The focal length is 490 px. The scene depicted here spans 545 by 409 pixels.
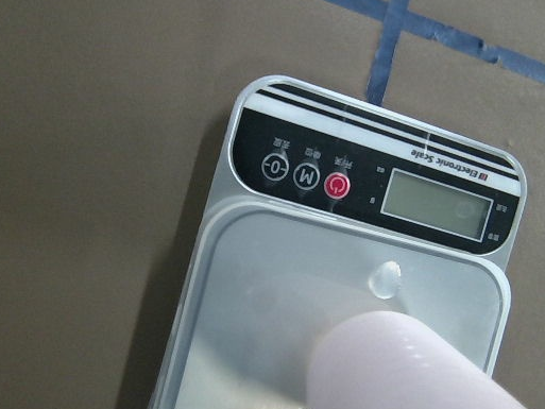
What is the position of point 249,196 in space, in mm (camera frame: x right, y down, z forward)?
(-10, -4, 212)

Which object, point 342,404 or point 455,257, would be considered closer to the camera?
point 342,404

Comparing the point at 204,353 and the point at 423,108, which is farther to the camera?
the point at 423,108

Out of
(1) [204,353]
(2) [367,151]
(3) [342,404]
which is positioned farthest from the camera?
(2) [367,151]

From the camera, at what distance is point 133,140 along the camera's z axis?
221mm

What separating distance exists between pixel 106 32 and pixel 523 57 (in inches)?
8.14

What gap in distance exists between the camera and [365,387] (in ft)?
0.50

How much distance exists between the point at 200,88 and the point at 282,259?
8.6 centimetres

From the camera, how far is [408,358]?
16.2 cm

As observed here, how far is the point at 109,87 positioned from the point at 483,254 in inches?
7.47

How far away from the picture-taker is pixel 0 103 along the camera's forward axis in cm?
21.0

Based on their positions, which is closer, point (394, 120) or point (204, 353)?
point (204, 353)

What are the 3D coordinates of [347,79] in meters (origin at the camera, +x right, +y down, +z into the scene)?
(0.036, -0.060, 0.239)

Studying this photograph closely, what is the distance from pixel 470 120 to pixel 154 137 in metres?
0.16

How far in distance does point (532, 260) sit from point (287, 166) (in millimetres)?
153

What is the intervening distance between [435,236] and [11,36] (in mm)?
206

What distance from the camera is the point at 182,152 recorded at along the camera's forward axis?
0.738 ft

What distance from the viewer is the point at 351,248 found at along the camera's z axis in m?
0.21

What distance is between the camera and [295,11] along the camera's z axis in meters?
0.23

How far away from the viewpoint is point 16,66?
0.691ft

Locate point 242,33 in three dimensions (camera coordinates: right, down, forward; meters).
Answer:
(-0.014, -0.078, 0.227)

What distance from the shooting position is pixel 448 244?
233mm

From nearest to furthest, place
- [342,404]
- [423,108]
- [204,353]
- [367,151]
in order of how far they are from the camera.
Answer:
[342,404] < [204,353] < [367,151] < [423,108]
